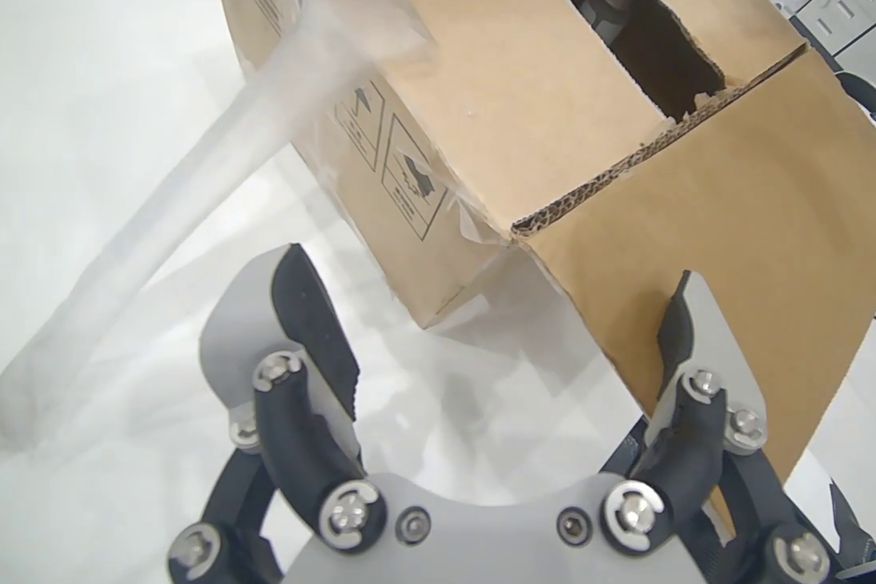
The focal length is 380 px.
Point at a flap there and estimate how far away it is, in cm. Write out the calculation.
Location: (783, 199)
Edges: (672, 144), (841, 381)
Size in the image = √((841 − 672)² + (381 − 144)²) = 291 px
True size ≈ 12.0 cm
Depth = focal length × true size ÷ size in the image = 380 × 12.0 ÷ 291 = 15.7 cm
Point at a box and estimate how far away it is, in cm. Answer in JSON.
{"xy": [705, 142], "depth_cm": 16.4}
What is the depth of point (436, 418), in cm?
24.5
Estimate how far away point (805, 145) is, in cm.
19.1
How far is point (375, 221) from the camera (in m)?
0.208
